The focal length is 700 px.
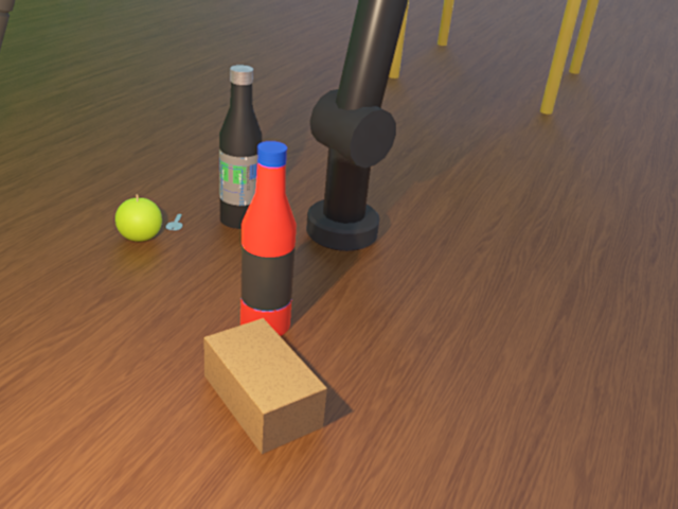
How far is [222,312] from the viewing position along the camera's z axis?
863 mm

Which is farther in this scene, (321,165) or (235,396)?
(321,165)

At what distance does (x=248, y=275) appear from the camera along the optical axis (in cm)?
78.8

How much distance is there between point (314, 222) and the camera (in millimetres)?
1009

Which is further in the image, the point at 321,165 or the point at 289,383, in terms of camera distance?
the point at 321,165

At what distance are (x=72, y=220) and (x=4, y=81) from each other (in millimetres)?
631

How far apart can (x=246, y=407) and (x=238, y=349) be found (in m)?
0.067

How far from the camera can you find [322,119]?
94.9 centimetres

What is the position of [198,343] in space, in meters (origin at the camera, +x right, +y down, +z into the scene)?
(-0.162, 0.102, 0.810)

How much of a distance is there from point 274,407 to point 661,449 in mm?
408

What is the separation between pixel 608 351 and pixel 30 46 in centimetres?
148.2

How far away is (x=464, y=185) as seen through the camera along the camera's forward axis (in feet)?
4.051

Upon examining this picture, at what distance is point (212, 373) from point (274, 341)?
2.93 inches

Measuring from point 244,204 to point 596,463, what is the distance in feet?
1.901

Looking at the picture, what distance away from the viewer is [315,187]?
117.6 cm

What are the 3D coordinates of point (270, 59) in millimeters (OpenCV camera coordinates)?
(-171, -487, 1756)

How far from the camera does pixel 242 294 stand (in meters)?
0.815

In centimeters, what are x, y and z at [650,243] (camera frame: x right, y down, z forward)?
(49.6, -1.8, 111.2)

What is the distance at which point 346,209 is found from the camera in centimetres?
99.6

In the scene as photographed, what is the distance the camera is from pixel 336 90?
96.7 centimetres
